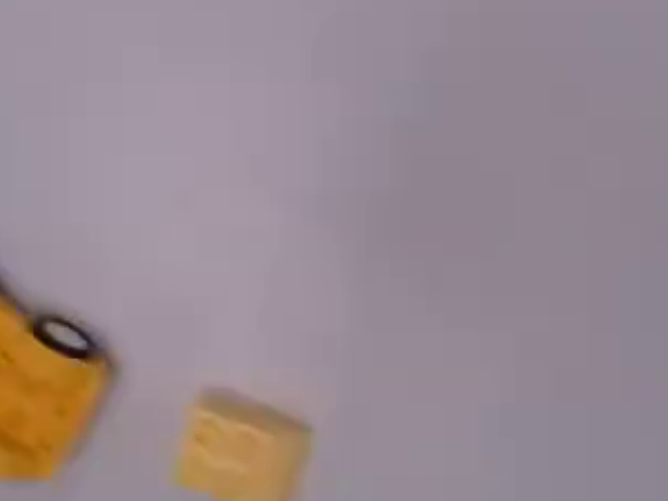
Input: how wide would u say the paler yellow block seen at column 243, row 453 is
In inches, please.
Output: 1.9in
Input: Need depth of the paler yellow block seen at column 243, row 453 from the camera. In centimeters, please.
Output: 33.6cm
